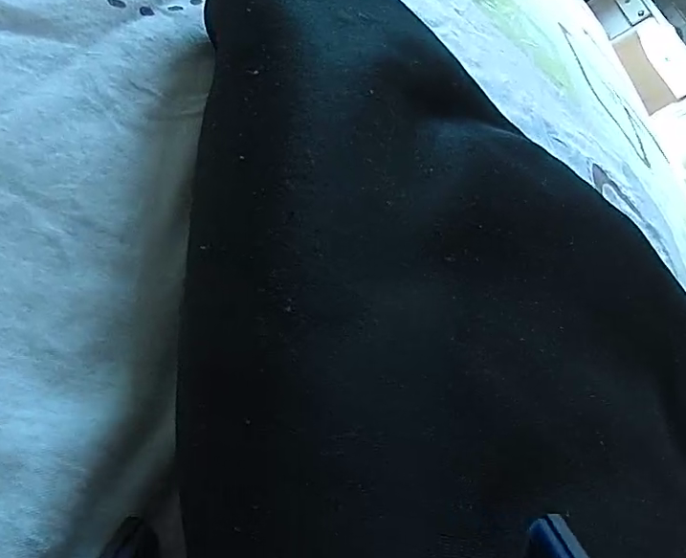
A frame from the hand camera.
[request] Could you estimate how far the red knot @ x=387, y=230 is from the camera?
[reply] no red knot in view
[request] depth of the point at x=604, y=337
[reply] 18.6 cm
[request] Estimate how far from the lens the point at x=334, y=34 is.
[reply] 15.3 cm
